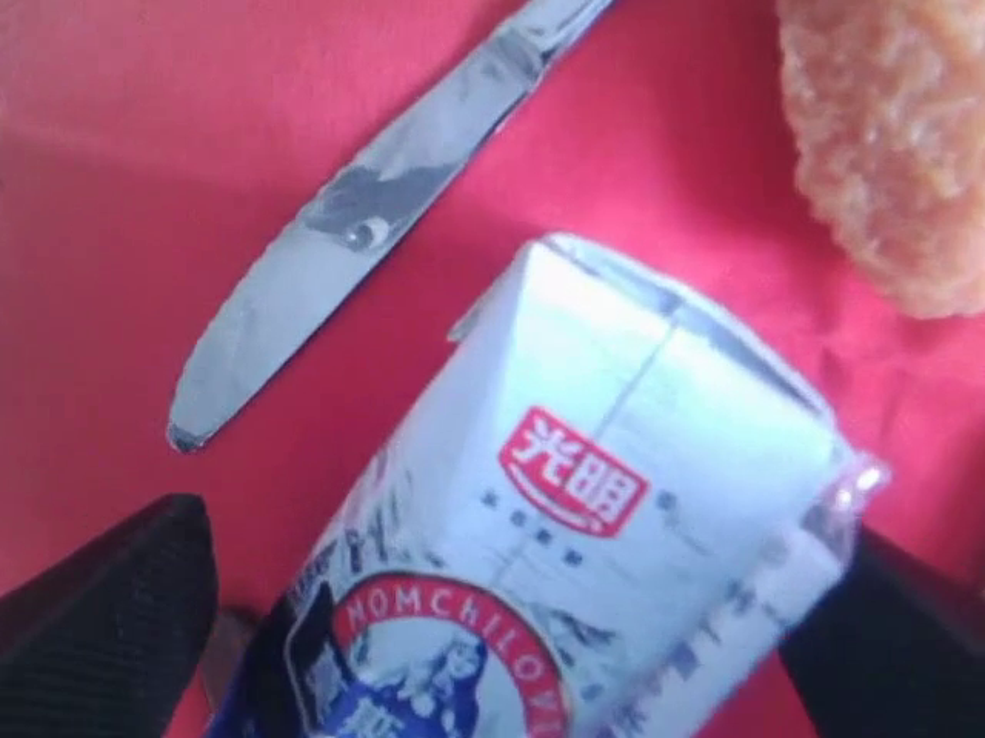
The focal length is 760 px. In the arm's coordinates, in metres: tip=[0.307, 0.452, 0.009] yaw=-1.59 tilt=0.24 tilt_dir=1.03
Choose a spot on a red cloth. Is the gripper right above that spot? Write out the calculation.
Red cloth: pixel (173, 129)
Going straight down, the gripper lands at: (499, 550)
Gap right in the picture ≈ -0.067 m
Gap up in the picture ≈ 0.064 m
Picture right, in the arm's axes = (cos(yaw), sin(yaw)) = (cos(-1.59), sin(-1.59)) = (-0.019, -1.000)
Picture up, in the arm's axes = (-sin(yaw), cos(yaw)) = (1.000, -0.019)
Move = gap right × picture right + gap up × picture up = -0.067 × (-0.019, -1.000) + 0.064 × (1.000, -0.019) = (0.065, 0.066) m
Target = tip + move = (0.307, 0.452) + (0.065, 0.066) = (0.372, 0.518) m
Length of the move = √(0.065² + 0.066²) = 0.093 m
Lined up (within 0.02 m)? 0.093 ≥ 0.02, so no
